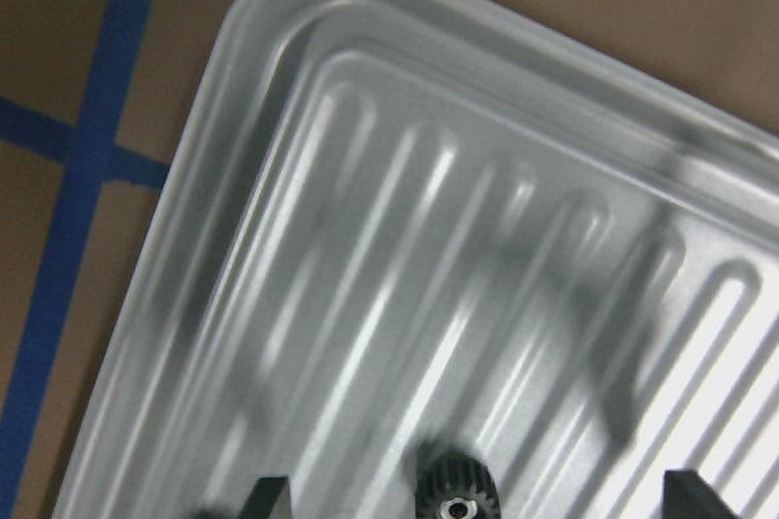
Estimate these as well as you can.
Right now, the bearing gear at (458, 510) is 0.3 inches from the gripper tips.
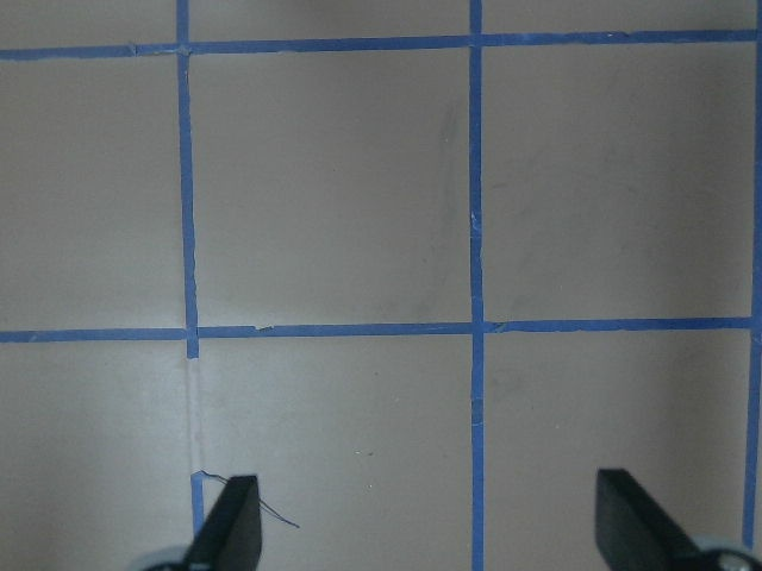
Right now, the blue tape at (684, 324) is 15.5 inches from the gripper tips.
